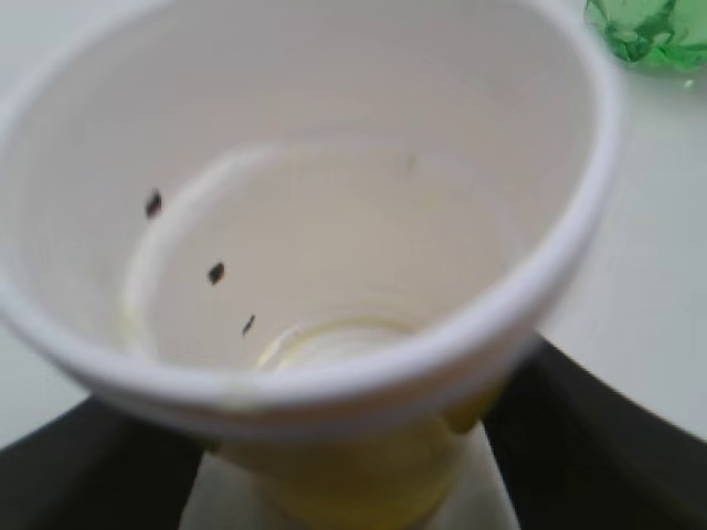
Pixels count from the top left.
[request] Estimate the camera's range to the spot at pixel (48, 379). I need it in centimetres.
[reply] 13.6
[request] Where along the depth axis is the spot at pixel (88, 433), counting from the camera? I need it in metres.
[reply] 0.074
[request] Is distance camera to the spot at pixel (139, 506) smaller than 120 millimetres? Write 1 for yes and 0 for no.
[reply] 1
